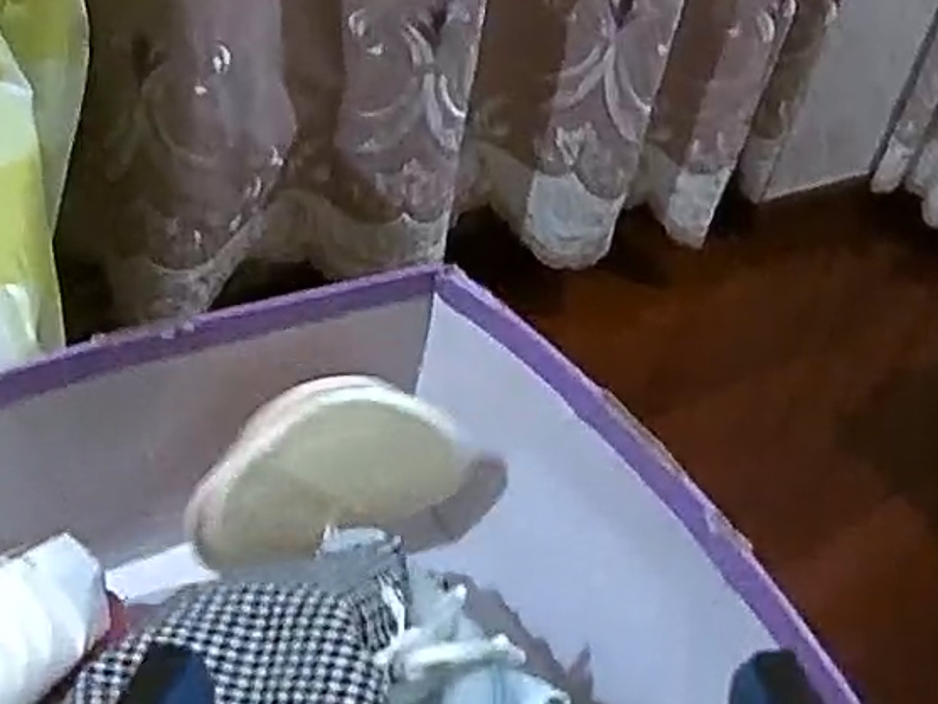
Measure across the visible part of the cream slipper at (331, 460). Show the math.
True size ≈ 9.6 cm
Endpoints: (187, 514), (446, 418)
Size in the image = sqrt((446 - 187)^2 + (514 - 418)^2) = 276 px
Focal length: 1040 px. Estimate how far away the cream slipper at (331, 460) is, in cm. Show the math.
Depth = focal length * true size / size in the image = 1040 * 9.6 / 276 = 36.2 cm
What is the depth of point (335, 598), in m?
0.29
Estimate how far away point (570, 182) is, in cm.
117.8
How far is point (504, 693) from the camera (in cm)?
30.5
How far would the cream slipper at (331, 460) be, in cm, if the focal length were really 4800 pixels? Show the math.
Depth = focal length * true size / size in the image = 4800 * 9.6 / 276 = 167.0 cm
